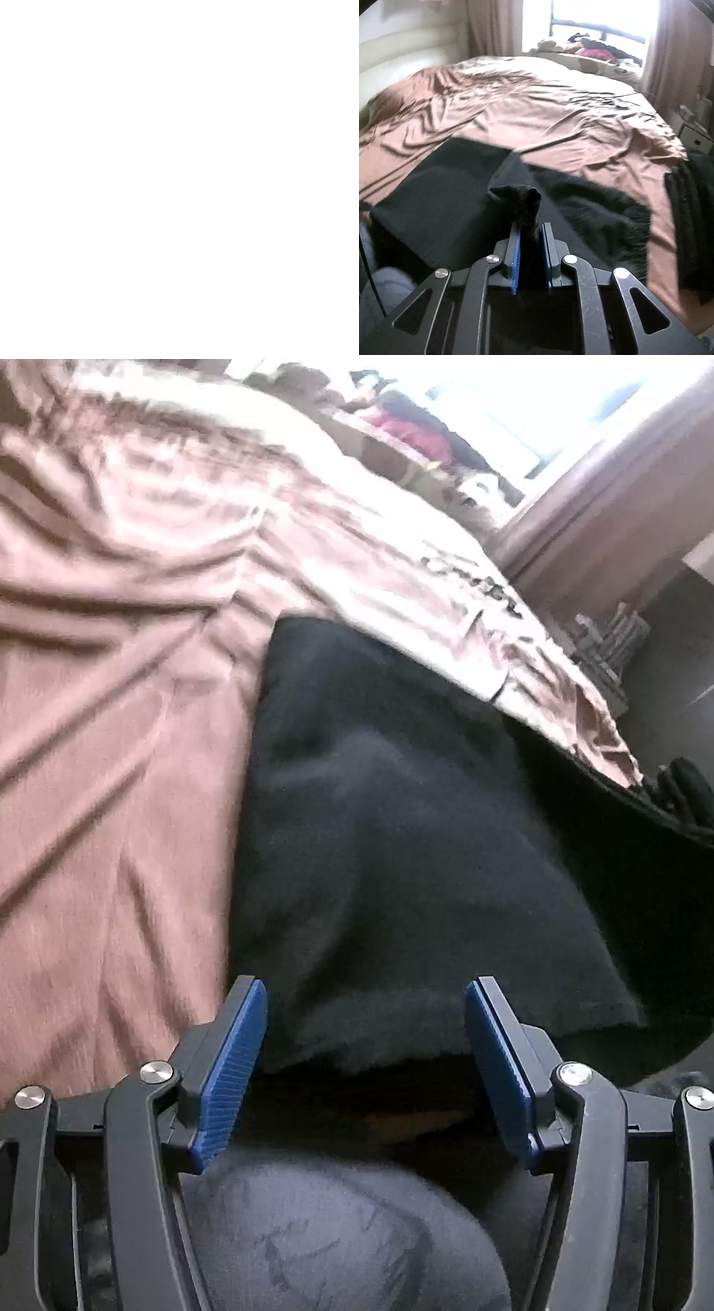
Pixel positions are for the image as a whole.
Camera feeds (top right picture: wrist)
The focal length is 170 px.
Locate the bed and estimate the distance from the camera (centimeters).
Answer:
(533, 115), 54.4 centimeters

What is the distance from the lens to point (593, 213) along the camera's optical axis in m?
0.221

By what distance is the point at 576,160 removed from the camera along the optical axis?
36.0 cm

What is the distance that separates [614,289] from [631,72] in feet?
5.303

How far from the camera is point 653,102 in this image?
1172 mm

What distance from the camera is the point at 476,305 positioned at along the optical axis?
45 millimetres

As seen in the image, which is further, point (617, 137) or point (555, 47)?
point (555, 47)

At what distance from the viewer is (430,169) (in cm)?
26.8

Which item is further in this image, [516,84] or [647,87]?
[647,87]

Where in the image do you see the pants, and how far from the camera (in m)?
[446, 196], 0.228 m

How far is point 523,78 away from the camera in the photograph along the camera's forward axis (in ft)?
2.814

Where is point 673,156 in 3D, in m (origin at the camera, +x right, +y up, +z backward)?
(0.381, 0.063, -0.369)

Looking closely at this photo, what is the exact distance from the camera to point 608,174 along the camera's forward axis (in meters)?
0.334

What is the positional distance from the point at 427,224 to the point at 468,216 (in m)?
0.060

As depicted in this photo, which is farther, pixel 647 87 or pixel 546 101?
pixel 647 87

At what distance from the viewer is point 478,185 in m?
0.250

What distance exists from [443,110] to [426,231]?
561 mm

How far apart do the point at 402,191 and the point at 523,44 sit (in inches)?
66.32

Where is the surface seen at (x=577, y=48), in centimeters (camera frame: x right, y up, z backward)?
(40.1, 122.2, -128.0)
